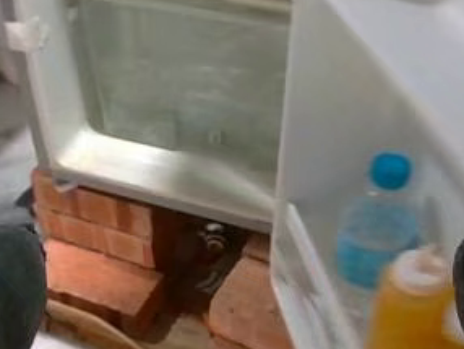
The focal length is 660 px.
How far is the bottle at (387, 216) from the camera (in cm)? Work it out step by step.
Actual span ≈ 10.3 cm
Edges: (351, 283), (411, 172)
Span in pixels = √((411 - 351)² + (283 - 172)²) = 126 px
Depth = focal length · actual span / span in pixels = 660 · 10.3 / 126 = 54.0 cm
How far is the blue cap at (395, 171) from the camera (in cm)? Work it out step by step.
Actual span ≈ 3.2 cm
Edges: (370, 171), (411, 171)
Span in pixels = 411 - 370 = 41 px
Depth = focal length · actual span / span in pixels = 660 · 3.2 / 41 = 51.5 cm
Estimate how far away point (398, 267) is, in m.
0.472
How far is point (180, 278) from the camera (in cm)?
102.8
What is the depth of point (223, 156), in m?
0.894
